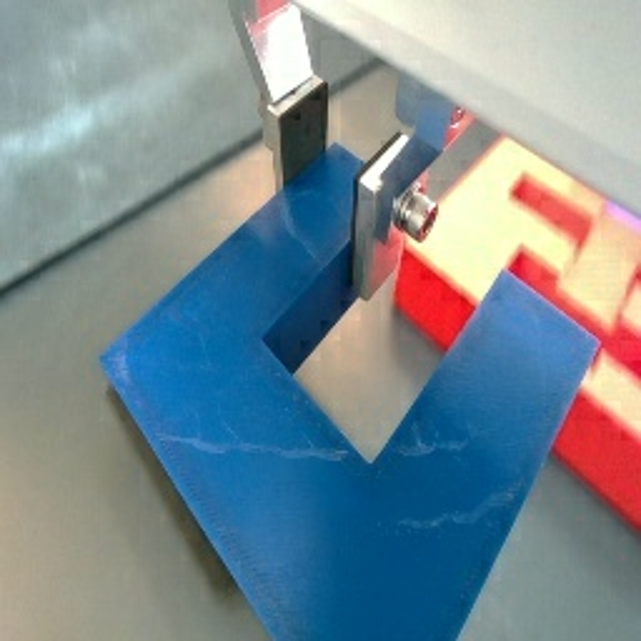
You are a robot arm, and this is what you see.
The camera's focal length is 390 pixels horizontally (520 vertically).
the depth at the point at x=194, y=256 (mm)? 348 mm.
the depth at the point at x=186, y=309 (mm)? 124 mm.
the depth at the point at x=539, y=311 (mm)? 119 mm.
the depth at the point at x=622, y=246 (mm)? 310 mm.
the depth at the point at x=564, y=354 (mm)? 112 mm.
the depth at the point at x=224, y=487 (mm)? 99 mm.
